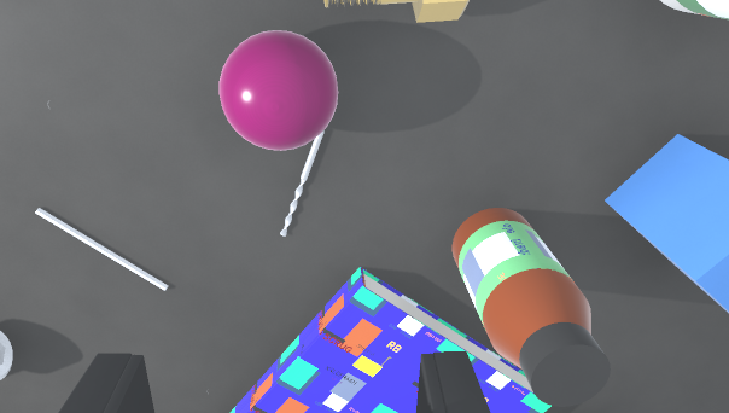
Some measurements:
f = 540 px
Q: I'd like the distance from the camera to the bottle @ (x=530, y=307).
[A] 78 cm [B] 22 cm [C] 41 cm
A: B
Q: Depth estimate for the book @ (x=353, y=395), please.
[A] 31 cm [B] 54 cm
A: A
Q: Judging from the image, how far is pixel (x=307, y=319) from the book @ (x=353, y=395)?
[A] 5 cm [B] 48 cm [C] 11 cm [D] 23 cm
A: A
Q: Tell me the distance from the viewpoint to the ball @ (x=278, y=89).
[A] 20 cm [B] 5 cm [C] 10 cm
A: A
